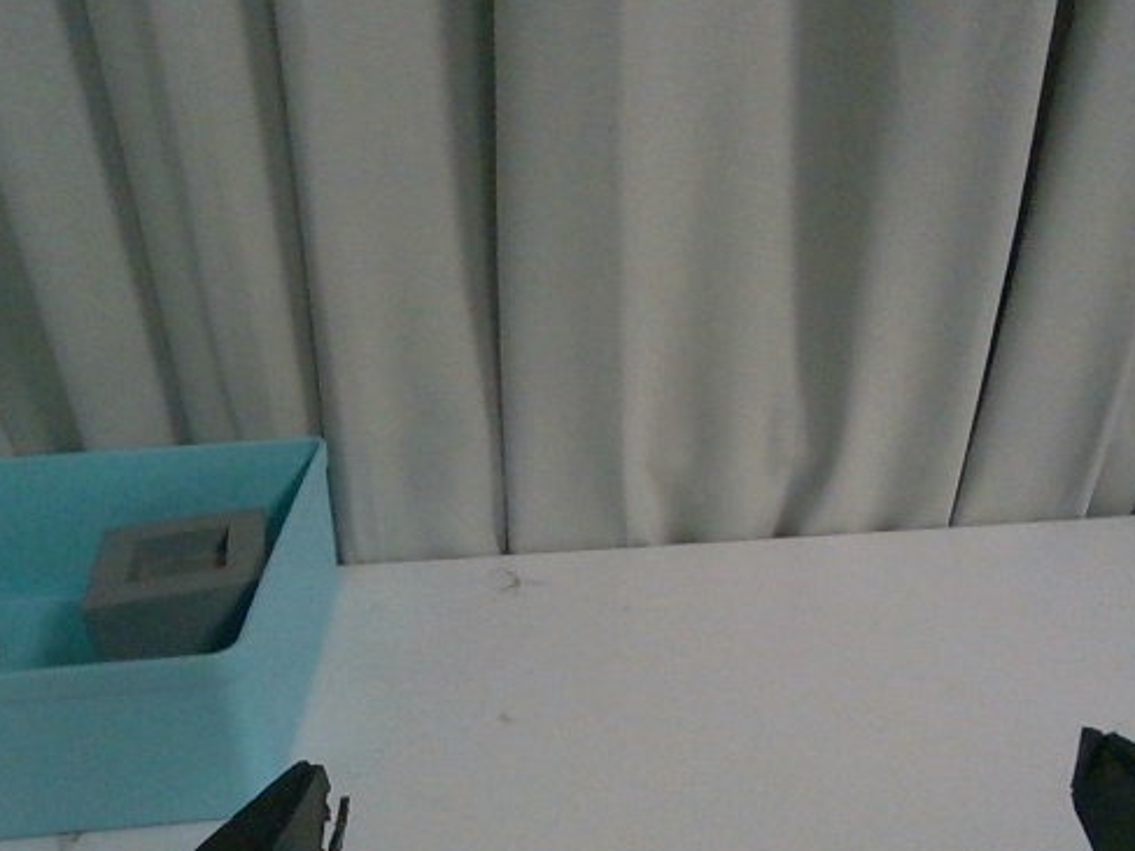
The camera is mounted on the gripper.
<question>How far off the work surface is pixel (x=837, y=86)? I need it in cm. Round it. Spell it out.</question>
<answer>twenty-nine centimetres</answer>
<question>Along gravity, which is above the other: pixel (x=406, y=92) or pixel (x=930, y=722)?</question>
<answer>pixel (x=406, y=92)</answer>
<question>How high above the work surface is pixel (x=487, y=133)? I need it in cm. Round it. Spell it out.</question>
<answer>twenty-eight centimetres</answer>
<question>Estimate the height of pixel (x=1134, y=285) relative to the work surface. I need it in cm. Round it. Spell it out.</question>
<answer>eighteen centimetres</answer>
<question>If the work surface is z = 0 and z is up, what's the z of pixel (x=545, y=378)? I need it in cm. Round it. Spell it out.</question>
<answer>thirteen centimetres</answer>
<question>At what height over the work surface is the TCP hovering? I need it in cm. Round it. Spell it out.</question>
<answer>twenty-seven centimetres</answer>
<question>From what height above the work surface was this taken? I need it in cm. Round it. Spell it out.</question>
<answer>thirty-four centimetres</answer>
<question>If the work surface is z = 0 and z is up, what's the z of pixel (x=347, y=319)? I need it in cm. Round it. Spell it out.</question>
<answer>eighteen centimetres</answer>
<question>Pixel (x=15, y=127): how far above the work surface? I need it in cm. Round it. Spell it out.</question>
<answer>twenty-nine centimetres</answer>
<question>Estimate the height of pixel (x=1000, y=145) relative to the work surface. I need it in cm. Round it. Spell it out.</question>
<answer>twenty-six centimetres</answer>
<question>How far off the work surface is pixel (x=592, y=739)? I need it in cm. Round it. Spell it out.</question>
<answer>zero centimetres</answer>
